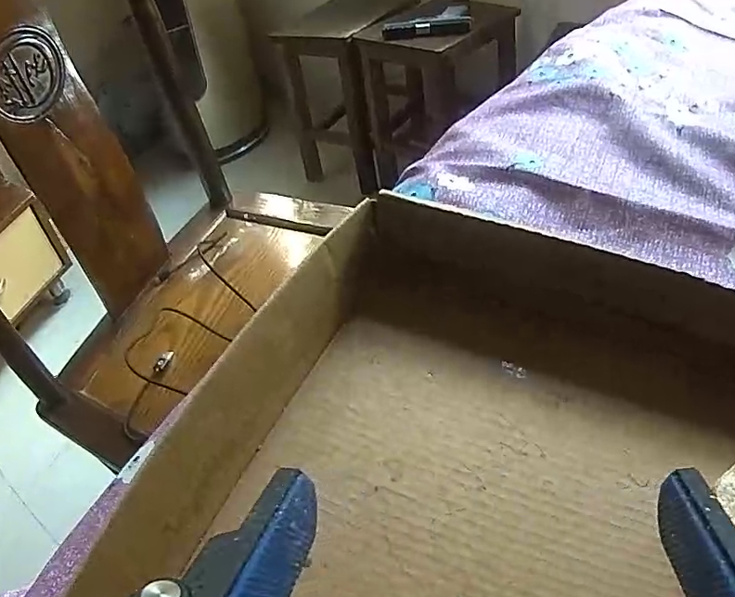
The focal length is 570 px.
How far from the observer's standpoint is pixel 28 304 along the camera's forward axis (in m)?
1.406

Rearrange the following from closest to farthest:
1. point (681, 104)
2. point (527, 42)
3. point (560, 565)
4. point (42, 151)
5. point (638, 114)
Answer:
point (560, 565)
point (638, 114)
point (681, 104)
point (42, 151)
point (527, 42)

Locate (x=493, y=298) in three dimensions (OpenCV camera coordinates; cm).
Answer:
(5.2, 0.0, 23.3)

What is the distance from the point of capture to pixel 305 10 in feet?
5.521

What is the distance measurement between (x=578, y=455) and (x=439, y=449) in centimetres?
4.9

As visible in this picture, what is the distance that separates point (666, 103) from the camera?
0.352 meters

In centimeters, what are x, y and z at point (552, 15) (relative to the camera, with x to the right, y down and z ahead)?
(43.2, -72.3, 125.8)

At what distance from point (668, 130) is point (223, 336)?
48.8 cm

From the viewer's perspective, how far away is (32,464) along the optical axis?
1146 mm

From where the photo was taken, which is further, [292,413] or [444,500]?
[292,413]

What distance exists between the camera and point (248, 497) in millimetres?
190

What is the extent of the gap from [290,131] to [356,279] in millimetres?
1836

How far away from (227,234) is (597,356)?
2.037 ft

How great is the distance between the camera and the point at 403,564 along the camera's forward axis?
6.52 inches

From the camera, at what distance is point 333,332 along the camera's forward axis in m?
0.232

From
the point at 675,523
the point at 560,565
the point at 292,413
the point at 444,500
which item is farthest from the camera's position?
the point at 292,413

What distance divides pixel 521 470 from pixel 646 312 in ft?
0.266

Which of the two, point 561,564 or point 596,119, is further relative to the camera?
point 596,119

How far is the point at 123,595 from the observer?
0.492 ft

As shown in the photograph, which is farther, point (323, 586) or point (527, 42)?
point (527, 42)

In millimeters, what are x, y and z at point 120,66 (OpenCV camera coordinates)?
(-843, -746, 1642)

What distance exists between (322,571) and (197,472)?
0.169 ft

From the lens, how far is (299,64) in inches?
57.60
